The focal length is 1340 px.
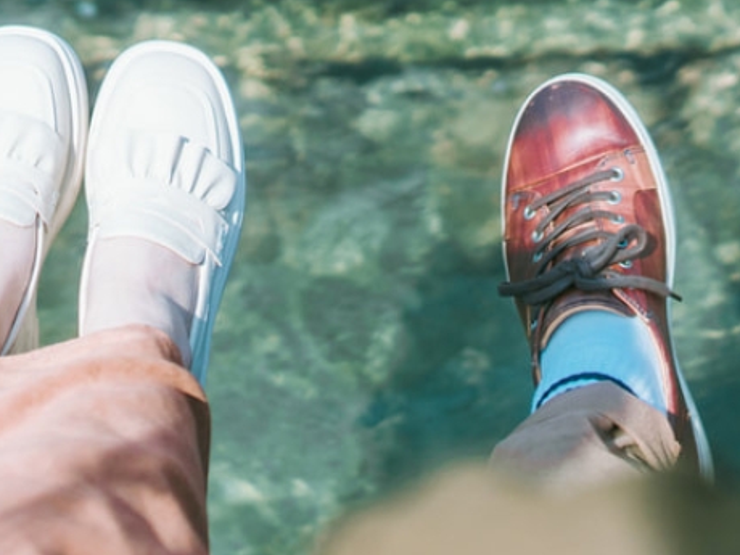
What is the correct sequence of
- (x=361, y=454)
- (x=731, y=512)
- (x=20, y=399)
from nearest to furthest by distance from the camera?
(x=731, y=512)
(x=20, y=399)
(x=361, y=454)

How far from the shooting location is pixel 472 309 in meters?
2.03

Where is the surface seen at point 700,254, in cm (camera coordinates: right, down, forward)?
(51, -4, 208)

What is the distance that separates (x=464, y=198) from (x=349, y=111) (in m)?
0.23

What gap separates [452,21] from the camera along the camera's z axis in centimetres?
211

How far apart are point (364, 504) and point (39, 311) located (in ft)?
1.89

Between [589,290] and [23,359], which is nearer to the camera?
[23,359]

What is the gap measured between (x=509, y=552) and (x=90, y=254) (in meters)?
1.36

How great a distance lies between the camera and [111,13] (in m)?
2.18

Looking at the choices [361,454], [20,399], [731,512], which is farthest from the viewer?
[361,454]

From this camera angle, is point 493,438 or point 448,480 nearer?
point 448,480

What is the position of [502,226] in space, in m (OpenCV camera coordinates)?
(0.20, -0.08, 2.08)

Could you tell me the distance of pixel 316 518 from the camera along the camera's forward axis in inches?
73.0

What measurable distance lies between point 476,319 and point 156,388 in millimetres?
696

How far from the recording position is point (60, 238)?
2.09 m

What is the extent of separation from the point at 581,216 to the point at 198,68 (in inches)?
25.0

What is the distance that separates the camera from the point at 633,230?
199cm

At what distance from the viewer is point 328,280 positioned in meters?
2.02

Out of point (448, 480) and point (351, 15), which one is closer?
point (448, 480)

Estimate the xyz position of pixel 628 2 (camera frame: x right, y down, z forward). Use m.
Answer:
(0.41, -0.44, 2.12)

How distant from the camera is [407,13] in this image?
2095 millimetres

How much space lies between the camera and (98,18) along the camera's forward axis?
2.19 metres

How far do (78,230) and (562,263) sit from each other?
756 millimetres
